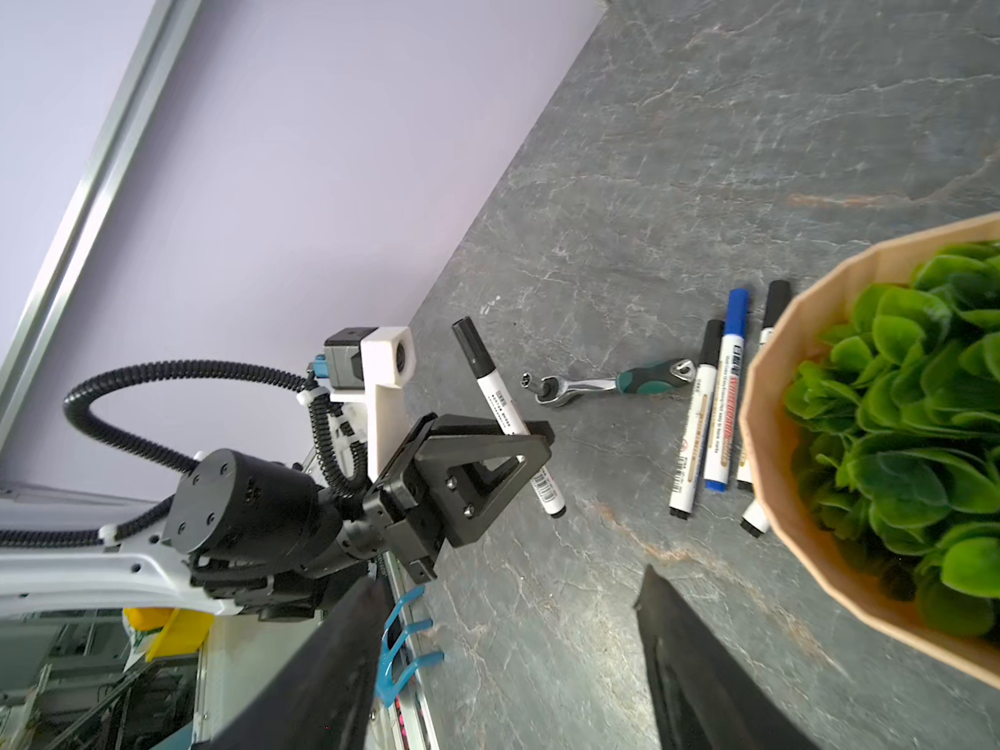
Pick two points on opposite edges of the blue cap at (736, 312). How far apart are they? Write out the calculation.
Actual size ≈ 3.3 cm
Edge pixels: (734, 334), (739, 289)
Size in pixels = √((739 - 734)² + (334 - 289)²) = 45 px
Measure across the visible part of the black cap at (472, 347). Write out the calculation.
Actual size ≈ 3.4 cm
Edge pixels: (459, 320), (486, 374)
Size in pixels = √((486 - 459)² + (374 - 320)²) = 60 px
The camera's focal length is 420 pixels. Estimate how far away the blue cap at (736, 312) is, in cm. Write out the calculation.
Depth = focal length · actual size / size in pixels = 420 · 3.3 / 45 = 30.8 cm
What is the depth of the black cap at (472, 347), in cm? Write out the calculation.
Depth = focal length · actual size / size in pixels = 420 · 3.4 / 60 = 23.8 cm
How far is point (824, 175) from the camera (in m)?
0.31
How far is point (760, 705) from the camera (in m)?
0.06
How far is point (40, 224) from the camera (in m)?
0.47
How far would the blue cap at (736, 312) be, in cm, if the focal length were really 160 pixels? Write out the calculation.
Depth = focal length · actual size / size in pixels = 160 · 3.3 / 45 = 11.7 cm
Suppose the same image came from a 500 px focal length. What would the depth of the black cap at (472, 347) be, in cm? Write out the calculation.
Depth = focal length · actual size / size in pixels = 500 · 3.4 / 60 = 28.3 cm
